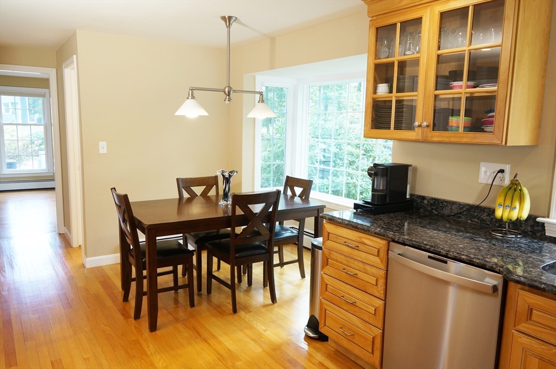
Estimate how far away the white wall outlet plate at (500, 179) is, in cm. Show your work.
Edge pixels: (479, 172), (509, 175)
Real span ≈ 16.6 cm
Span in the image = √((509 − 479)² + (175 − 172)²) = 30 px
Focal length ≈ 420 px
Distance = focal length × real span / span in the image = 420 × 16.6 / 30 = 232.4 cm
